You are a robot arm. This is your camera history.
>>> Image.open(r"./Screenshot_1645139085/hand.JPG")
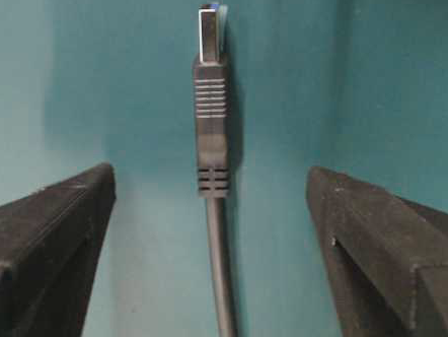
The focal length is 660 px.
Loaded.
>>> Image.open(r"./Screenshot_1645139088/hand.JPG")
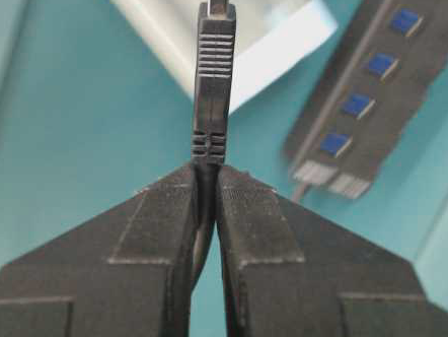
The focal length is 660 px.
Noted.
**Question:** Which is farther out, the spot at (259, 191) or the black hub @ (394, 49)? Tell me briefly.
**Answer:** Probably the black hub @ (394, 49).

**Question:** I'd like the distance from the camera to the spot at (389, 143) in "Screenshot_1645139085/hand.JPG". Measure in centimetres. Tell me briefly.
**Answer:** 17.2 cm from the camera.

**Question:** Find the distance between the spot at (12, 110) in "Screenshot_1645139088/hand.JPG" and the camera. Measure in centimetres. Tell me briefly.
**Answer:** Approximately 28.9 cm.

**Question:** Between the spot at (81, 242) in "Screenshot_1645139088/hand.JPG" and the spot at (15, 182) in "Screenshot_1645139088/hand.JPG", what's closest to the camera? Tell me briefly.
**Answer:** The spot at (81, 242) in "Screenshot_1645139088/hand.JPG", I think.

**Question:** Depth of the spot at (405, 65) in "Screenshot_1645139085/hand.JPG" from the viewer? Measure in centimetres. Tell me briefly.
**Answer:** Maybe 16.5 cm.

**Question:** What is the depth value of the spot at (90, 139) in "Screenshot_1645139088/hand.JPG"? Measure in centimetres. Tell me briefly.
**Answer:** 30.2 cm or so.

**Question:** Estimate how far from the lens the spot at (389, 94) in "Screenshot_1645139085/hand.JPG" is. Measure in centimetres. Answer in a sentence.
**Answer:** The spot at (389, 94) in "Screenshot_1645139085/hand.JPG" sits about 16.7 cm away.

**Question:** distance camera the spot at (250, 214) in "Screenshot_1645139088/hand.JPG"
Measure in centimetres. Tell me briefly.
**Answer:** Roughly 11.1 cm.

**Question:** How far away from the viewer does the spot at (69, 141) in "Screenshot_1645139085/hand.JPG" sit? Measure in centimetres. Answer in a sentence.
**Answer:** It's roughly 17.0 cm from the lens.

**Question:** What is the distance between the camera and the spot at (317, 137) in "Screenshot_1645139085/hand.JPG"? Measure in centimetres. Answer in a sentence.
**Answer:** I'd estimate 17.1 cm.

